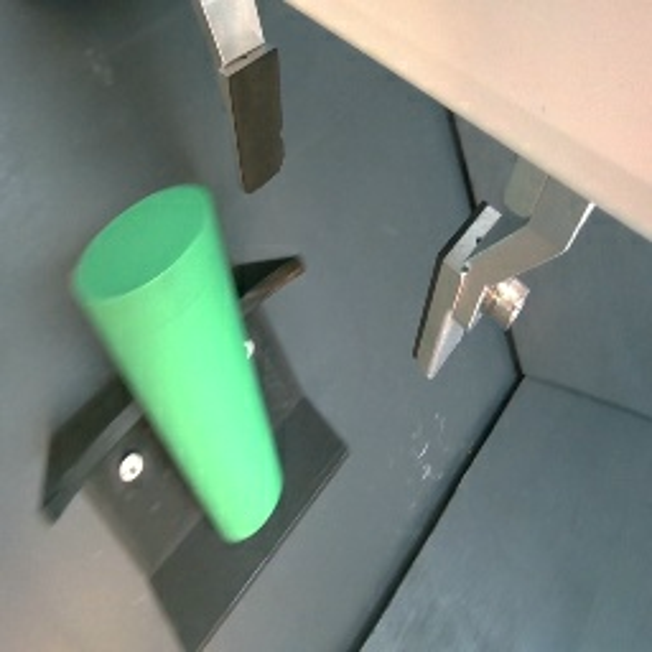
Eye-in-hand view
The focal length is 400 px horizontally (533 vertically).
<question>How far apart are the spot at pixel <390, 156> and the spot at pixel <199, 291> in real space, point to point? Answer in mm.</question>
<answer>About 222 mm apart.</answer>
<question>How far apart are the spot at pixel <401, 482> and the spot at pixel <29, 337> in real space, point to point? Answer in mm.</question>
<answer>About 261 mm apart.</answer>
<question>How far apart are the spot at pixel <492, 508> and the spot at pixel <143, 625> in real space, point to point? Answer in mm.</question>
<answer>About 275 mm apart.</answer>
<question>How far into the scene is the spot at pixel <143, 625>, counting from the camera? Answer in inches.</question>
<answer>It's 8.6 in away.</answer>
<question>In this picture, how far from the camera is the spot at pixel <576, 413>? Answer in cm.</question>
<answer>38.2 cm or so.</answer>
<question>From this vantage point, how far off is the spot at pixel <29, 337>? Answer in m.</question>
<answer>About 0.186 m.</answer>
